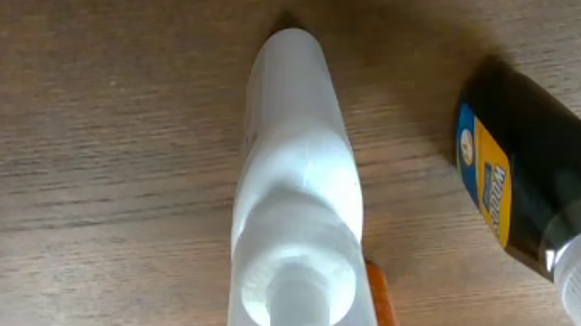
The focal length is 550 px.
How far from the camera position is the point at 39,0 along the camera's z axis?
0.658 feet

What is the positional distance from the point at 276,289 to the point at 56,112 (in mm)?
154

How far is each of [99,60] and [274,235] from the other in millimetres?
132

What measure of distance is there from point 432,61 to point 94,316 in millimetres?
197

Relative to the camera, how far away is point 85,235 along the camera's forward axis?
0.814ft

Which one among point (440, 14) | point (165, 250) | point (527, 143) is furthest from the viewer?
point (165, 250)

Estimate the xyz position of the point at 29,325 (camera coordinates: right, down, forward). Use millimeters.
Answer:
(-128, 80, 272)

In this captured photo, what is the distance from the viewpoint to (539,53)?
0.211 metres

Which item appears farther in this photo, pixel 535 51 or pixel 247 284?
pixel 535 51

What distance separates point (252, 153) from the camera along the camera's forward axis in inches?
5.10

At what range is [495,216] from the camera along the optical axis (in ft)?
0.591

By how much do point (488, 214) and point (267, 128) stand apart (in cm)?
9.5

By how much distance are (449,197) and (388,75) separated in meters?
0.065

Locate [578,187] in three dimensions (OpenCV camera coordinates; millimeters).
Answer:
(80, 7, 150)

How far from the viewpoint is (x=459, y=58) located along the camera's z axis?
8.33 inches

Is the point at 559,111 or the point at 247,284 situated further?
the point at 559,111

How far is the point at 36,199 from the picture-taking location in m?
0.239

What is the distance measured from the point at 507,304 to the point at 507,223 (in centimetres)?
12.0

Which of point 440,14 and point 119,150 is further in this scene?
point 119,150

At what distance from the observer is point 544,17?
204 millimetres

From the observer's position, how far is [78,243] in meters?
0.250

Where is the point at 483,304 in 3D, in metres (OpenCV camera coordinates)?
(0.096, 0.071, 0.271)

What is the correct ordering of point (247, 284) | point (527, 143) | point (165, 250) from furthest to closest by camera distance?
point (165, 250) → point (527, 143) → point (247, 284)
